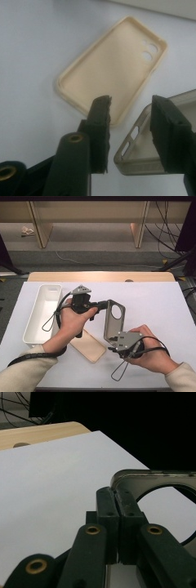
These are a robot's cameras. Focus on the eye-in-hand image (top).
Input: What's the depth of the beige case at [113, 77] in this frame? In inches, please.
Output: The beige case at [113, 77] sits about 8.5in away.
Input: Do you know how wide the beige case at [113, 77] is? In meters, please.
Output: Around 0.081m across.
